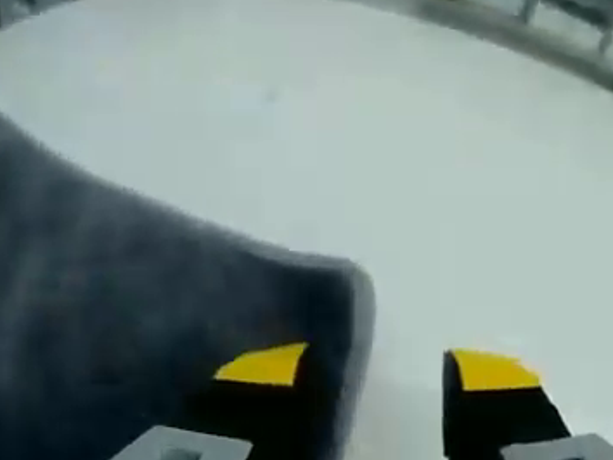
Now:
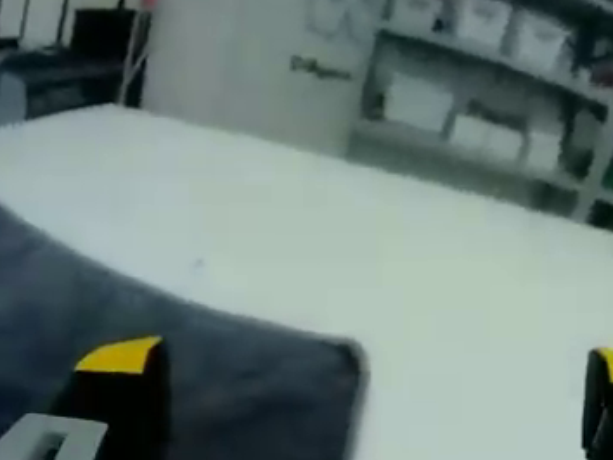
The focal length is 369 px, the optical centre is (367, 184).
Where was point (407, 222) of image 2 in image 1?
[514, 81]
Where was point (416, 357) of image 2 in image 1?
[560, 224]
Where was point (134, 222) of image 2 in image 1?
[194, 60]
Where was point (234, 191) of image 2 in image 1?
[316, 33]
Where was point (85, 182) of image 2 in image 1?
[136, 32]
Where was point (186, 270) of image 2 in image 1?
[261, 104]
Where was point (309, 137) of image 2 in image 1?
hidden
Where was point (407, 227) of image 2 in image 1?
[515, 85]
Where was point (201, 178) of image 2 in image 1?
[276, 23]
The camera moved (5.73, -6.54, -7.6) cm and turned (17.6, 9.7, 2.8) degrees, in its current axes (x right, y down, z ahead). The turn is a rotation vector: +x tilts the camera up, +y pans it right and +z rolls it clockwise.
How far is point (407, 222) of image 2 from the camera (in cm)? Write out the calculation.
In image 1: (514, 81)
Lens distortion: too large to triangulate
Depth by eye ≈ 65.1 cm
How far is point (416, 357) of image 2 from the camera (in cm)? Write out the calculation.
In image 1: (560, 224)
Lens distortion: too large to triangulate
Depth by eye ≈ 32.4 cm
